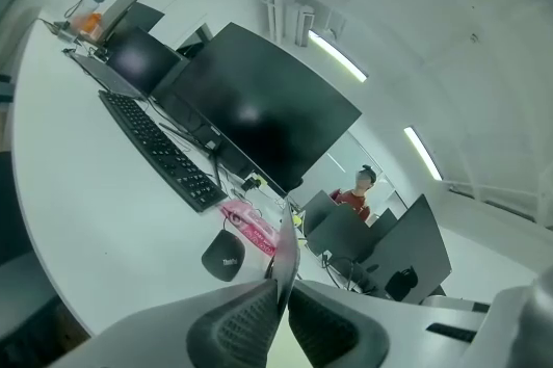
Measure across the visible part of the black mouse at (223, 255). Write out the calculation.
True size ≈ 5.3 cm
Opposite edges: (210, 245), (240, 268)
Size in pixels = √((240 − 210)² + (268 − 245)²) = 38 px
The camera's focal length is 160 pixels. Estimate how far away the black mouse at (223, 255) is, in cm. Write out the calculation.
Distance = focal length × true size ÷ size in pixels = 160 × 5.3 ÷ 38 = 22.3 cm
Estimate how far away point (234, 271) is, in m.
0.207
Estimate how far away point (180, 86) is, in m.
0.465
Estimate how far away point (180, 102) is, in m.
0.491
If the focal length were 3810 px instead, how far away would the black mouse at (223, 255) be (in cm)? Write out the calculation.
Distance = focal length × true size ÷ size in pixels = 3810 × 5.3 ÷ 38 = 531.4 cm
